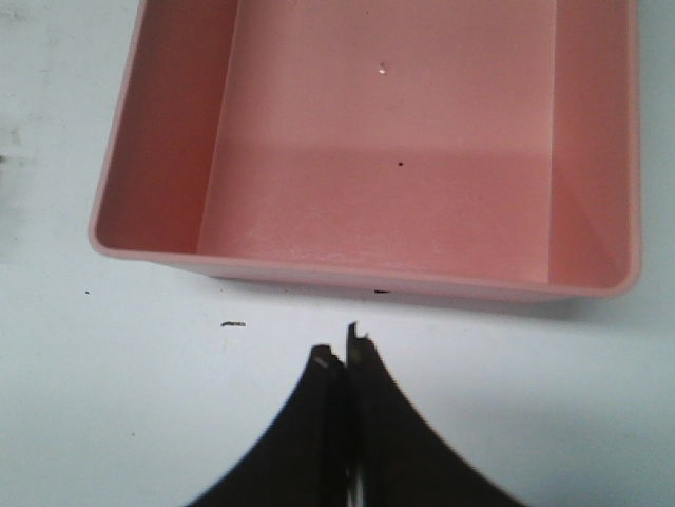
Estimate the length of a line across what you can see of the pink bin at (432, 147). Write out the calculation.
Physical span ≈ 23.6 cm
Edge pixels: (109, 150), (638, 150)
Apparent span = 638 - 109 = 529 px
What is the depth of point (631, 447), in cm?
28.2
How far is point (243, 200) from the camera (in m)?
0.343
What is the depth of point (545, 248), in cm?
31.0
